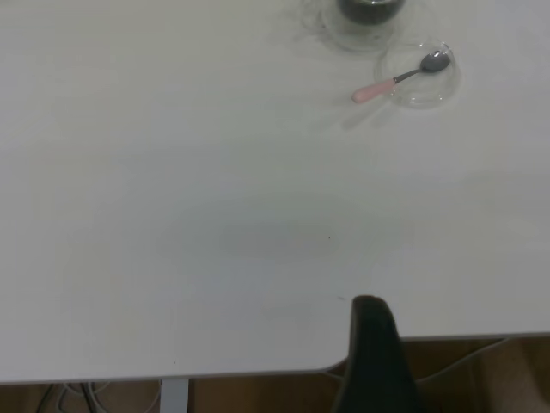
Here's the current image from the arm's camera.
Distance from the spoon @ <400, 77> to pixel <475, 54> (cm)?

9 cm

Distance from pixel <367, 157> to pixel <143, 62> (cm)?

27 cm

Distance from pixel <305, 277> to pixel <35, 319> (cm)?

24 cm

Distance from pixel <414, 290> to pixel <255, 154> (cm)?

20 cm

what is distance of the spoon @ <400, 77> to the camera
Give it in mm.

570 mm

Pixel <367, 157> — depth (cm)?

53 cm

